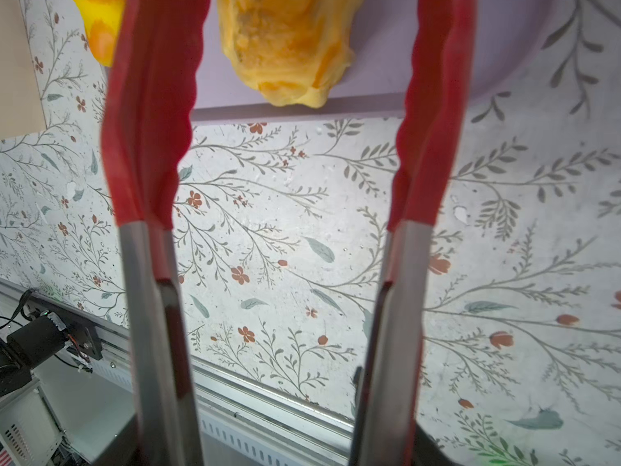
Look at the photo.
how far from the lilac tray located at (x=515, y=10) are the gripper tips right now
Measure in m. roughly 0.17 metres
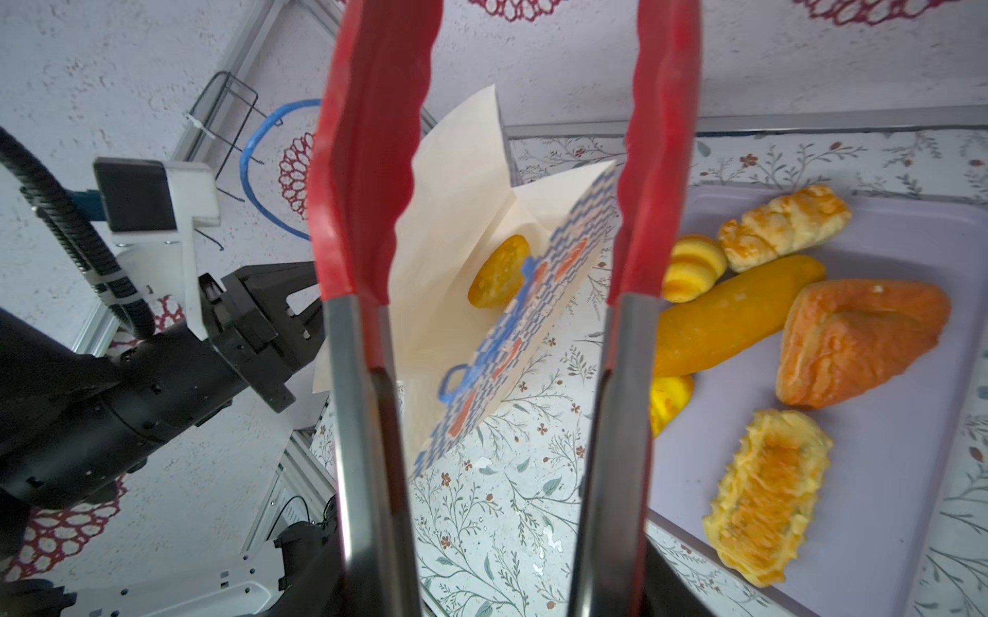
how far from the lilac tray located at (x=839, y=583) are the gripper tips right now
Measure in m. roughly 0.41 metres
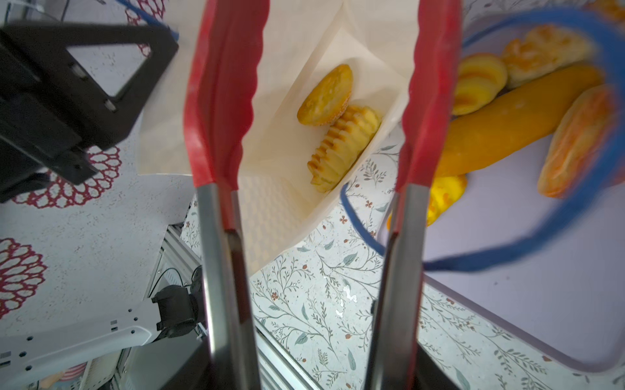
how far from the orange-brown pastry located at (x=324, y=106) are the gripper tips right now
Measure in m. roughly 0.32 metres
